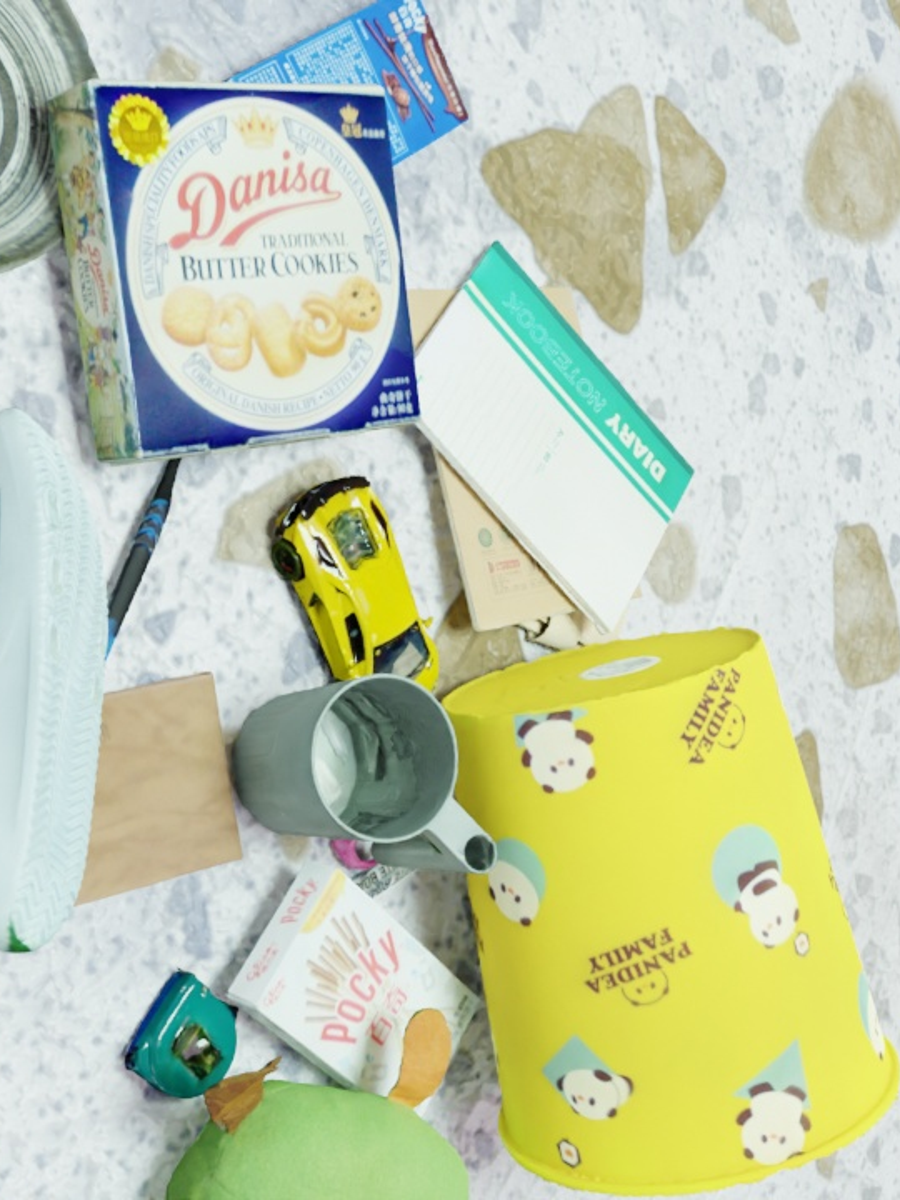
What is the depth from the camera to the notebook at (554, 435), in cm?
94.6
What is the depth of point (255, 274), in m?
0.761
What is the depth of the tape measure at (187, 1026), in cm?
78.4
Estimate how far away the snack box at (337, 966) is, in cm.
84.2
